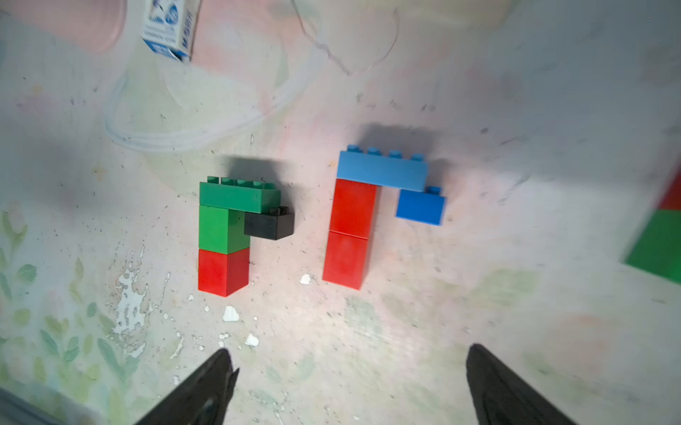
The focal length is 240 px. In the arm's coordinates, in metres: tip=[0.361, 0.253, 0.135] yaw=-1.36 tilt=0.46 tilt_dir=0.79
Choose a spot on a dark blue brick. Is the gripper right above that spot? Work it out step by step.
Dark blue brick: pixel (420, 208)
Where the gripper would land: (381, 268)
Gap right in the image ≈ 0.031 m
Gap up in the image ≈ 0.053 m
Image right, in the arm's axes = (cos(yaw), sin(yaw)) = (cos(-1.36), sin(-1.36)) = (0.209, -0.978)
Image up, in the arm's axes = (-sin(yaw), cos(yaw)) = (0.978, 0.209)
Move = gap right × image right + gap up × image up = 0.031 × (0.209, -0.978) + 0.053 × (0.978, 0.209) = (0.058, -0.019) m
New position = tip + move = (0.361, 0.253) + (0.058, -0.019) = (0.419, 0.234) m
Distance to move = √(0.058² + (-0.019)²) = 0.061 m
Lined up (within 0.02 m)? 0.061 ≥ 0.02, so no
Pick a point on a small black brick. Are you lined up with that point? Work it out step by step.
Small black brick: pixel (266, 226)
Where the gripper would land: (381, 268)
Gap right in the image ≈ -0.097 m
Gap up in the image ≈ 0.035 m
Image right, in the arm's axes = (cos(yaw), sin(yaw)) = (cos(-1.36), sin(-1.36)) = (0.209, -0.978)
Image up, in the arm's axes = (-sin(yaw), cos(yaw)) = (0.978, 0.209)
Move = gap right × image right + gap up × image up = -0.097 × (0.209, -0.978) + 0.035 × (0.978, 0.209) = (0.014, 0.102) m
New position = tip + move = (0.361, 0.253) + (0.014, 0.102) = (0.375, 0.355) m
Distance to move = √(0.014² + 0.102²) = 0.103 m
Lined up (within 0.02 m)? 0.103 ≥ 0.02, so no
